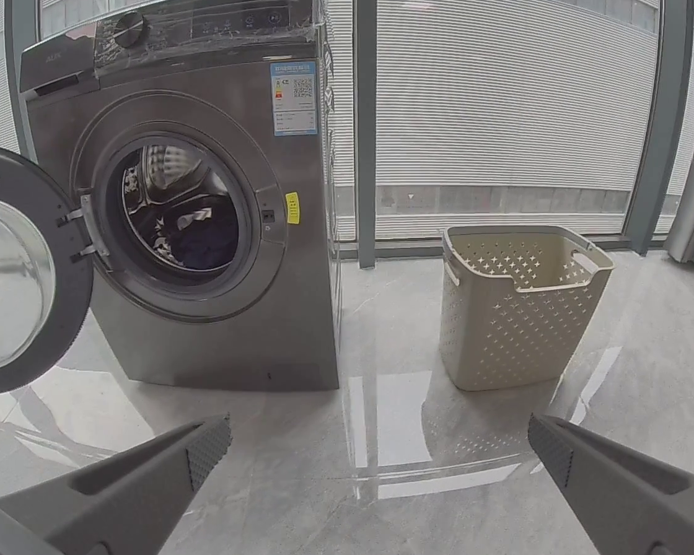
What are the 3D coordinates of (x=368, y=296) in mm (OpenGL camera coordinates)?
(78, -67, -1146)

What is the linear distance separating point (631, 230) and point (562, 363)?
4.056 ft

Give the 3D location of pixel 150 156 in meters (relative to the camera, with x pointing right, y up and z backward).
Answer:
(-0.372, 0.220, -0.529)

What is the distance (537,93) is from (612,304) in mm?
909

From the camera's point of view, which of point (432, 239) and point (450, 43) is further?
point (432, 239)

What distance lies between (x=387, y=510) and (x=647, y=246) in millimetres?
1772

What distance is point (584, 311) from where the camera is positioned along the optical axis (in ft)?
2.034

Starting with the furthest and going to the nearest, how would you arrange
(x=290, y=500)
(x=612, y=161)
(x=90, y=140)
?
(x=612, y=161) → (x=290, y=500) → (x=90, y=140)

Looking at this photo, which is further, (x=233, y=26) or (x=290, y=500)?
(x=290, y=500)

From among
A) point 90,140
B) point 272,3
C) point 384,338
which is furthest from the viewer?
point 384,338

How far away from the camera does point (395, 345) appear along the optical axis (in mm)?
924

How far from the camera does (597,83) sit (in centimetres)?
102.1

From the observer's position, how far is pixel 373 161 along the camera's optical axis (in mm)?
1123

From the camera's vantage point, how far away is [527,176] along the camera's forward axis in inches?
50.04

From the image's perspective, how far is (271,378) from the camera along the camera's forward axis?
2.474 feet

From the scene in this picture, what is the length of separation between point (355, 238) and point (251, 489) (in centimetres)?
99.6

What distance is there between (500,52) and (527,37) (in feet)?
0.456

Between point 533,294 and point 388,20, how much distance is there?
3.415 feet

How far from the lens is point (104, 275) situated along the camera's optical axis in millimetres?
615

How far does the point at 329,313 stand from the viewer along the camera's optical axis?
64.7 centimetres

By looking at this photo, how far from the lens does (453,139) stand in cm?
118.4

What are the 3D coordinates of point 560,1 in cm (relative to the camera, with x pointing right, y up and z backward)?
(84.5, 110.9, -85.1)

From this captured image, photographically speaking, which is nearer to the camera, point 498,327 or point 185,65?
point 185,65
